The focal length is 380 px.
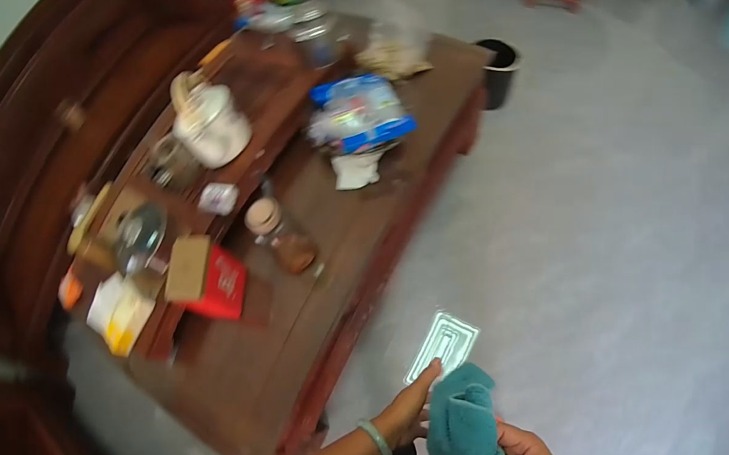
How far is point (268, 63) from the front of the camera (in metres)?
0.986

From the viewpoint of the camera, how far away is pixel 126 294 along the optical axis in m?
0.684

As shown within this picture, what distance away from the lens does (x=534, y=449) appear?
0.282 metres

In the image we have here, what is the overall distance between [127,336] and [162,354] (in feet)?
0.365

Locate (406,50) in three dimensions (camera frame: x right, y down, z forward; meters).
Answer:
(0.094, -0.504, 0.974)

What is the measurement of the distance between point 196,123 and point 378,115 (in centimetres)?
40.6

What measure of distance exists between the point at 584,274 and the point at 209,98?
1353mm

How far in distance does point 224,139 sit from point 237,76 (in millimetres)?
328

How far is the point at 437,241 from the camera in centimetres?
142.6

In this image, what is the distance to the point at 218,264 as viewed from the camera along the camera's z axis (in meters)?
0.736

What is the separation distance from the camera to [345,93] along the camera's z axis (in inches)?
35.93

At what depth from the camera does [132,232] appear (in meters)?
0.716

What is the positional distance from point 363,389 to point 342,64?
3.552 ft

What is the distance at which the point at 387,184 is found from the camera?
3.086ft

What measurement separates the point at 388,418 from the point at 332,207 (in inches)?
23.20

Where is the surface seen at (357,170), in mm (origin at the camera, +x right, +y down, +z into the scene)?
(-20, -139, 911)

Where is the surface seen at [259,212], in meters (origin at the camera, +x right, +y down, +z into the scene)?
(-0.192, -0.031, 0.664)

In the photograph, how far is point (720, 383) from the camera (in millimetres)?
895
